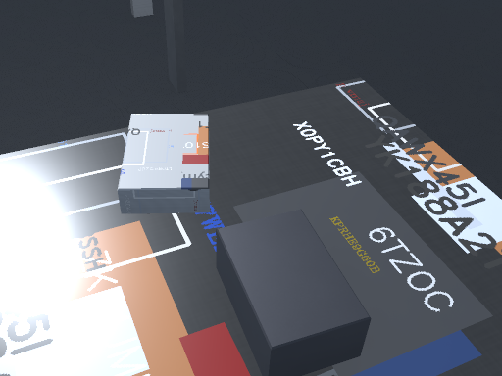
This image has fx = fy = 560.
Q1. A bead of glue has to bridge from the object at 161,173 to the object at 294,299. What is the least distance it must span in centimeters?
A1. 4.6 centimeters

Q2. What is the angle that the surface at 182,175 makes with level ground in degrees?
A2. 0°

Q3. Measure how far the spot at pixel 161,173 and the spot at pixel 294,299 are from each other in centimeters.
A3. 13.4 centimeters

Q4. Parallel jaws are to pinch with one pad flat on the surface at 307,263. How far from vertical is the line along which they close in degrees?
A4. 0°

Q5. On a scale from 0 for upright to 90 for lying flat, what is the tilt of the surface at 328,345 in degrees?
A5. 0°

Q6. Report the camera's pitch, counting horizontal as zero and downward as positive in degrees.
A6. 41°

